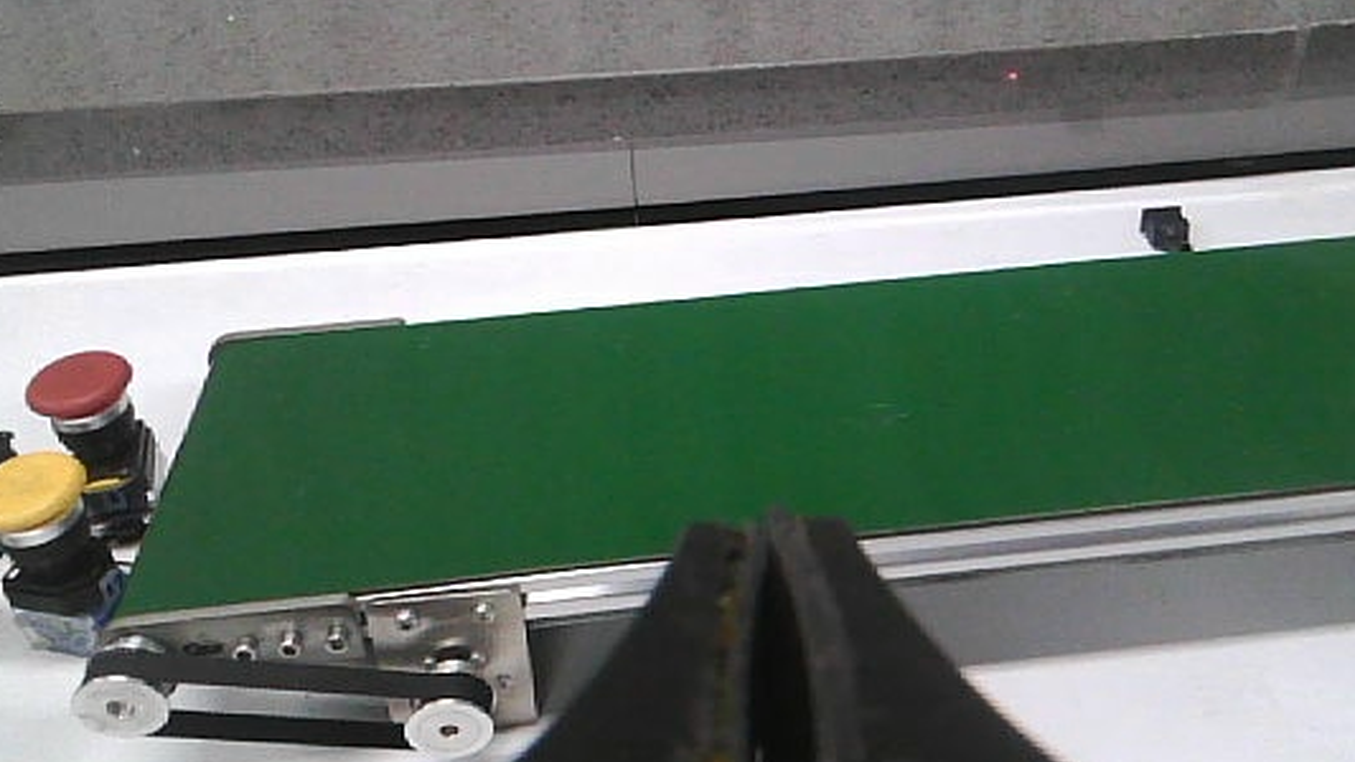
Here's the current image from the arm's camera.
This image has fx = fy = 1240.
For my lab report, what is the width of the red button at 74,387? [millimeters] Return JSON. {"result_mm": 37}
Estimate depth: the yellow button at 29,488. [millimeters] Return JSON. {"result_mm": 438}
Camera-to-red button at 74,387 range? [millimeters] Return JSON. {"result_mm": 485}
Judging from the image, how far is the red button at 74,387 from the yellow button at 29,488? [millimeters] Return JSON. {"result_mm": 58}
